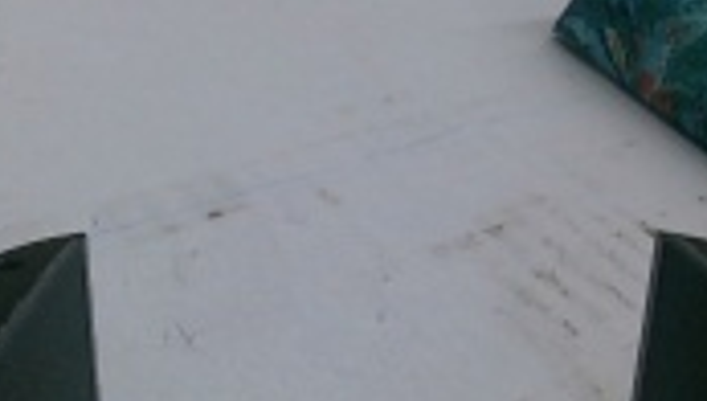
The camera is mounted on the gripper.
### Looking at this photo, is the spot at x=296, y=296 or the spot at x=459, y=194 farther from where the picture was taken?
The spot at x=459, y=194, I'd say.

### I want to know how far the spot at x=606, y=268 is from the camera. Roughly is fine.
24 centimetres from the camera.

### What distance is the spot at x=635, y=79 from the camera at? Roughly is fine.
The camera is 31 centimetres from the spot at x=635, y=79.

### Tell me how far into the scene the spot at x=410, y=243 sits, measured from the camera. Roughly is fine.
About 23 centimetres from the camera.

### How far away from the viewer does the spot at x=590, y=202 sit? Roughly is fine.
Its depth is about 26 centimetres.

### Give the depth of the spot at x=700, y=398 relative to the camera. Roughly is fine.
The depth is 10 centimetres.

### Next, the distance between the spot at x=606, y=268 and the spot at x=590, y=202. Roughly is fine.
Somewhere around 3 centimetres.

